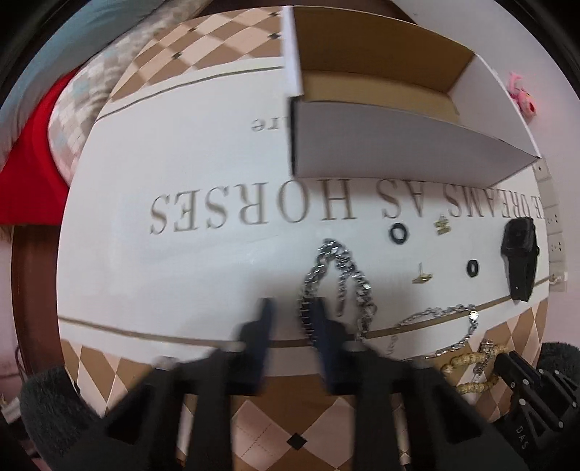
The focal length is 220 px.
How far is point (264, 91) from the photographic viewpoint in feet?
0.51

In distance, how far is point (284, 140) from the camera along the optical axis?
0.15 metres

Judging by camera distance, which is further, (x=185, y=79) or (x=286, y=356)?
(x=185, y=79)

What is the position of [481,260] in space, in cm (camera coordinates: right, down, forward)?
(15.6, 1.2, 13.2)

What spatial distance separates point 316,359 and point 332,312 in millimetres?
32

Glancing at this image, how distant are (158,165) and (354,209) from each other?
0.15 meters

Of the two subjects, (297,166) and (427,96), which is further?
(427,96)

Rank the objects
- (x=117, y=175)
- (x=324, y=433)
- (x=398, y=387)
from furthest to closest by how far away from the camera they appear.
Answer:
1. (x=117, y=175)
2. (x=324, y=433)
3. (x=398, y=387)

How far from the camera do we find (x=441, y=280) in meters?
0.13

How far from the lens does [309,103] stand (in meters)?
0.07

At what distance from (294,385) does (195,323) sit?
7.5 cm

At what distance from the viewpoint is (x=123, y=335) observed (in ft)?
0.41

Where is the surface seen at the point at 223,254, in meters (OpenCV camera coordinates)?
(-0.043, 0.005, 0.135)

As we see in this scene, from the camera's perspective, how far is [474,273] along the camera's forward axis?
13.1 cm

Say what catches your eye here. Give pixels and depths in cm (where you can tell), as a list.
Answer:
- open white cardboard box [399,120]: 7.8 cm
- thick silver chain [365,291]

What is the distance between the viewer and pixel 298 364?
125mm

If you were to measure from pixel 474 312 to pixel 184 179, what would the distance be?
9.65 inches

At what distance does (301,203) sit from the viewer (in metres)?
0.14
